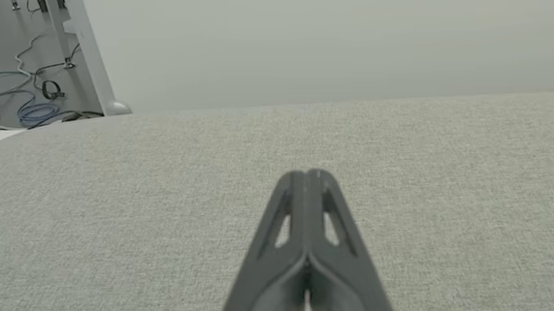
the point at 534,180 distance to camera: 327 mm
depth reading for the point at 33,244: 334 mm
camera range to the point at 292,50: 696 mm
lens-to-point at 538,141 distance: 369 mm
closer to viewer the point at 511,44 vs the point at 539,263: The point at 539,263
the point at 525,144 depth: 366 mm
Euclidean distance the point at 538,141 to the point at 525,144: 13 mm
